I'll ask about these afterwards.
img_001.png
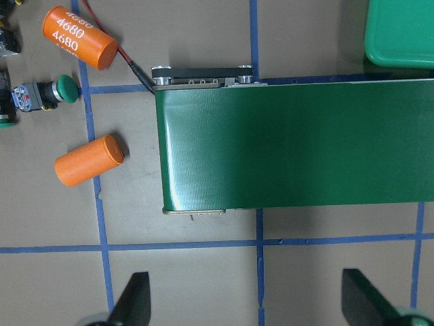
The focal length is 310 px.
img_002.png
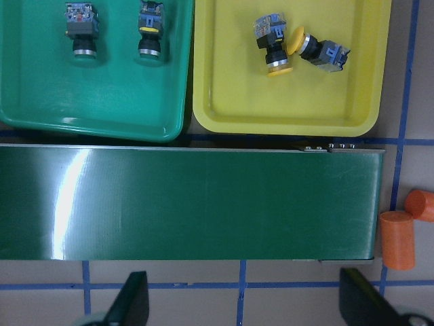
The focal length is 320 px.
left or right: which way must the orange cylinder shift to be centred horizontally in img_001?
right

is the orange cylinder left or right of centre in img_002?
right

